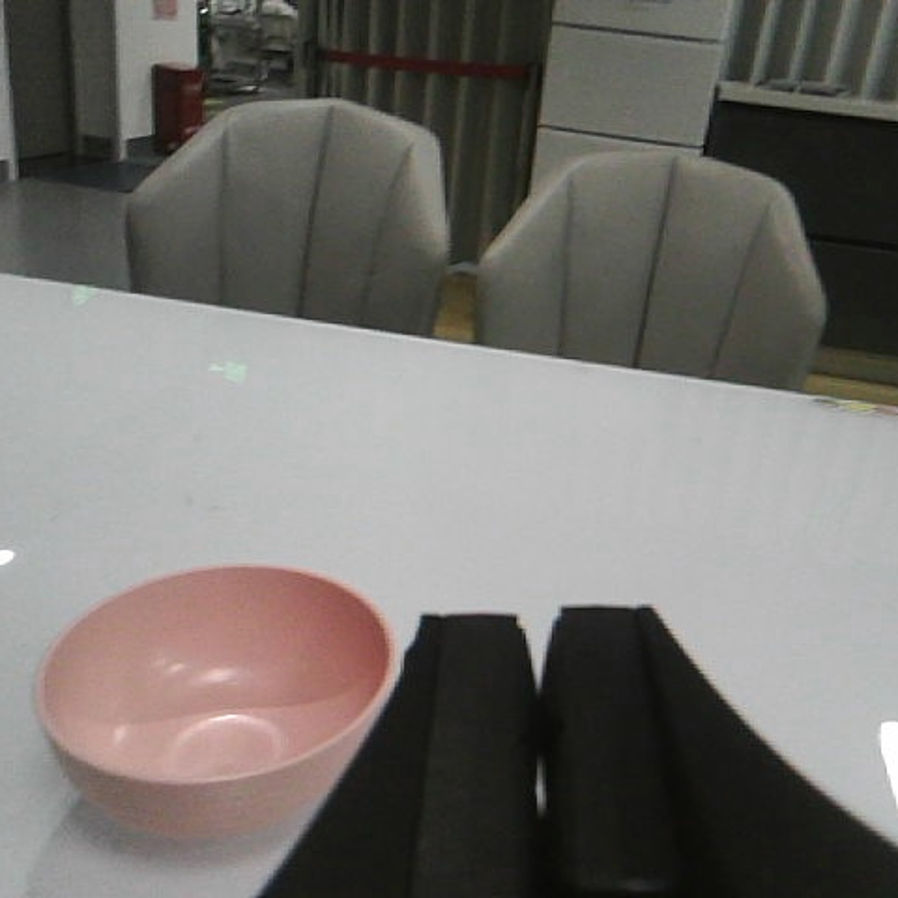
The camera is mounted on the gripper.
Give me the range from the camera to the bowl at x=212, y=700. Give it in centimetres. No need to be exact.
41
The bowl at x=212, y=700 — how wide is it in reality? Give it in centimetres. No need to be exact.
12
